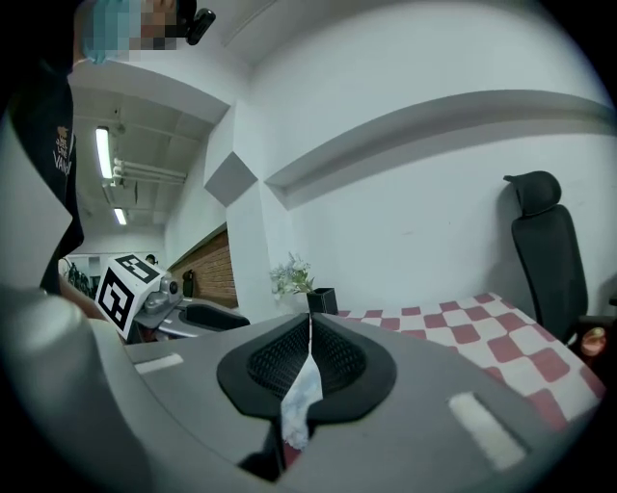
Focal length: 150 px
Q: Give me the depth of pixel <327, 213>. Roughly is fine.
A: Depth: 0.72m.
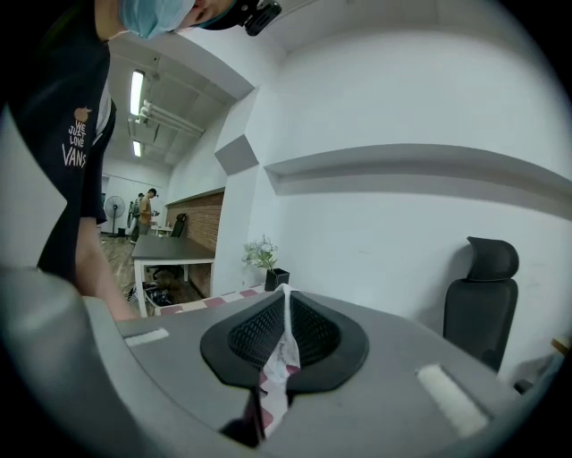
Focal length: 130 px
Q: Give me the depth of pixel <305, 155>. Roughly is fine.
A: Depth: 0.63m.
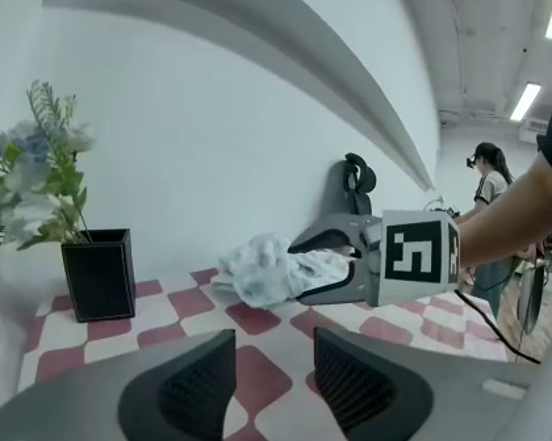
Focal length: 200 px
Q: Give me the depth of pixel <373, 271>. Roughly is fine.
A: Depth: 0.20m.
